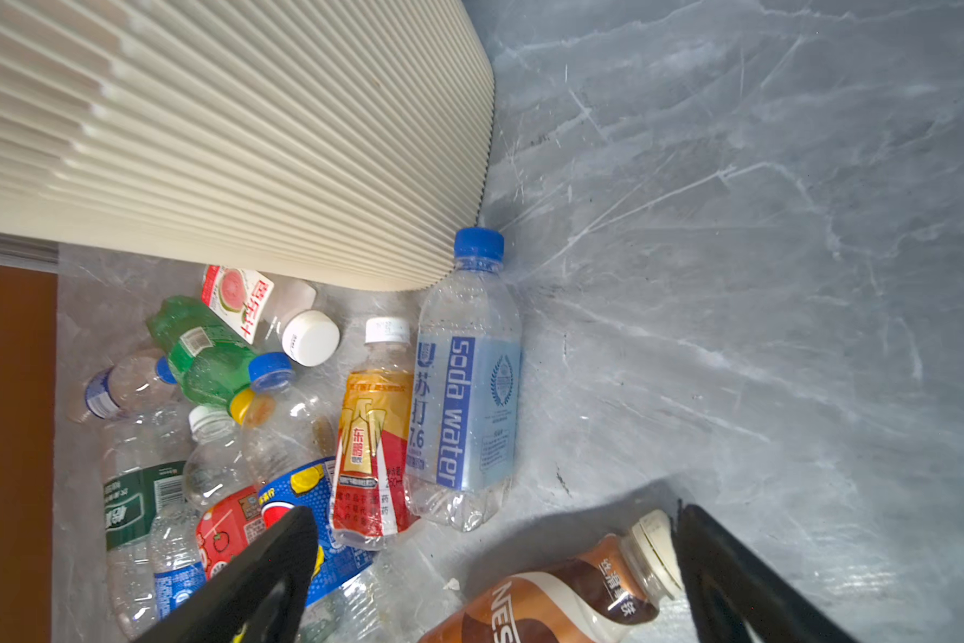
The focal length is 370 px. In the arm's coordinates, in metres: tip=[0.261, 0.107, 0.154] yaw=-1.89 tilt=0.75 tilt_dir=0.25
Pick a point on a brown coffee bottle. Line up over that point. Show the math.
Brown coffee bottle: at (554, 603)
Spot straight below the gripper: (595, 436)
Offset right in the picture: about -0.014 m
Offset up in the picture: about -0.069 m
Picture right, in the arm's axes = (cos(yaw), sin(yaw)) = (cos(-1.89), sin(-1.89)) = (-0.314, -0.949)
Picture up, in the arm's axes = (-sin(yaw), cos(yaw)) = (0.949, -0.314)
Move = offset right * picture right + offset up * picture up = -0.014 * (-0.314, -0.949) + (-0.069) * (0.949, -0.314) = (-0.061, 0.035) m
New position = tip + move = (0.261, 0.107) + (-0.061, 0.035) = (0.200, 0.142) m
Distance to move = sqrt((-0.061)^2 + 0.035^2) = 0.070 m
Lined up already (within 0.02 m)? 0.070 >= 0.02, so no
